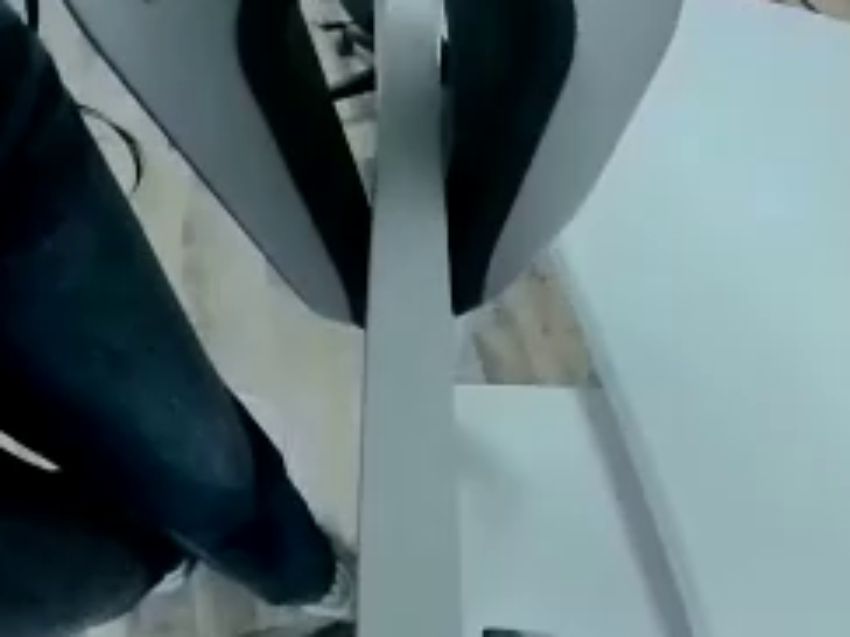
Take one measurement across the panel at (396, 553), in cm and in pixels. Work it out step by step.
Actual span ~ 1.8 cm
Endpoints: (358, 553), (459, 553)
Apparent span = 459 - 358 = 101 px
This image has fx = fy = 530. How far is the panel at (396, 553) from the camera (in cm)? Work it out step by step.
Depth = focal length * actual span / apparent span = 530 * 1.8 / 101 = 9.4 cm
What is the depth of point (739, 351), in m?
0.220
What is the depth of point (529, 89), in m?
0.091
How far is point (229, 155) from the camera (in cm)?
8.9
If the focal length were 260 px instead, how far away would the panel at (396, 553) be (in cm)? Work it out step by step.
Depth = focal length * actual span / apparent span = 260 * 1.8 / 101 = 4.6 cm
